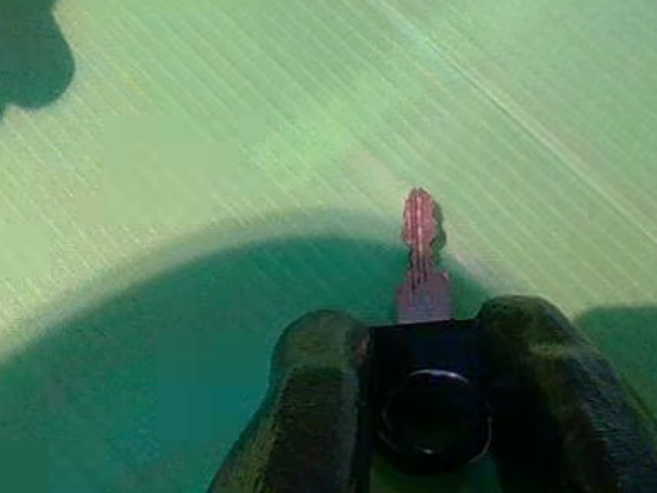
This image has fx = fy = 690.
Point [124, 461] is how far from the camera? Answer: Around 10.6 cm
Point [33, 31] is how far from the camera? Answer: Around 14.2 cm
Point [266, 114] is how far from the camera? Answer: Around 13.0 cm
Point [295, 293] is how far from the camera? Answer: Around 11.5 cm
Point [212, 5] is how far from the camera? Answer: Around 14.1 cm
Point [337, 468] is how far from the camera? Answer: Around 6.3 cm
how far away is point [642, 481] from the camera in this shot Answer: Around 5.9 cm
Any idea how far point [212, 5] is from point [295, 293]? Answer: Around 6.4 cm
